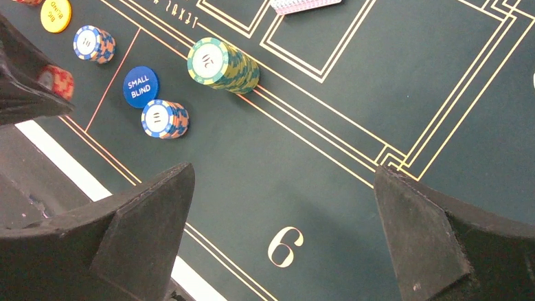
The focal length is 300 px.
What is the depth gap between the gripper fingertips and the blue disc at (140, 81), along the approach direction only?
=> 18.8 cm
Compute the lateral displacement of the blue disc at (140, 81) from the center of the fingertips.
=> 16.9 cm left
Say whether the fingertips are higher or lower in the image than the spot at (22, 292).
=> higher
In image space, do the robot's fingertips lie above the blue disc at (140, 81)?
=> no
